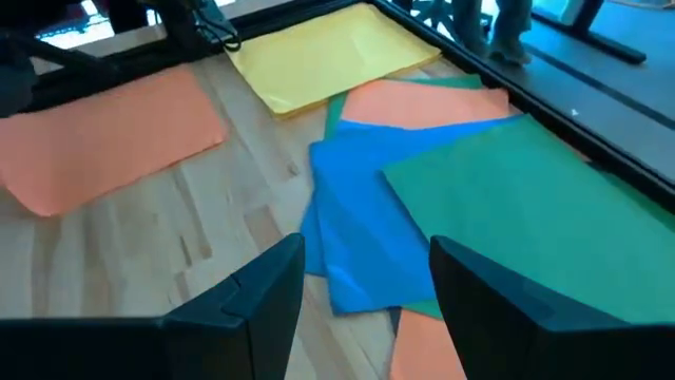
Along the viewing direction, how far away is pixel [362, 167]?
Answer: About 16.6 in.
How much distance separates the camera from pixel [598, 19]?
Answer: About 86.2 in.
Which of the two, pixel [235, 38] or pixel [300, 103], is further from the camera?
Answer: Pixel [235, 38].
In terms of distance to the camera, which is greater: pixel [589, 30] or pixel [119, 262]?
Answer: Pixel [589, 30].
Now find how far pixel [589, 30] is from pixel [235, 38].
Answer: About 90.3 in.
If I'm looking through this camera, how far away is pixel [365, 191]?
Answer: About 15.7 in.
